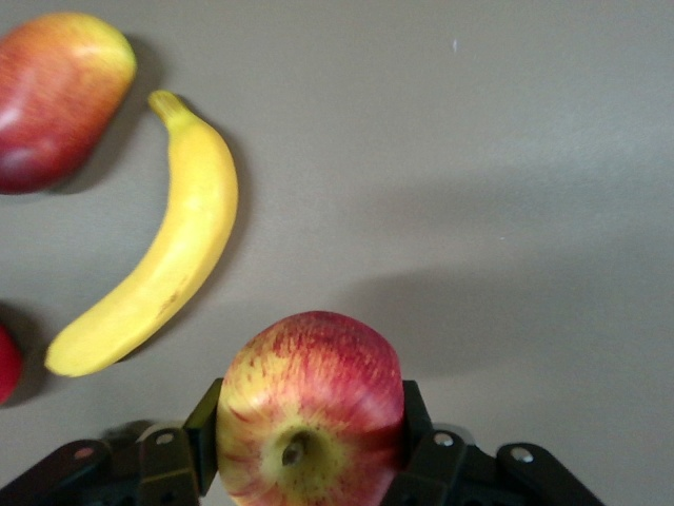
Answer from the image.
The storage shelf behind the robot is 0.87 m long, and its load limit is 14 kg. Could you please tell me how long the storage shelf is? 0.87 m
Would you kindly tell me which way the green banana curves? The banana is actually yellow rather than green, and it bulges out toward the right.
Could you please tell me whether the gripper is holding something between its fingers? Yes, it is.
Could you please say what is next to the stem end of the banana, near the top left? A red and yellow fruit that looks like a mango is next to the banana's stem end.
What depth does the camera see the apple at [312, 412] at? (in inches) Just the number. 4.8
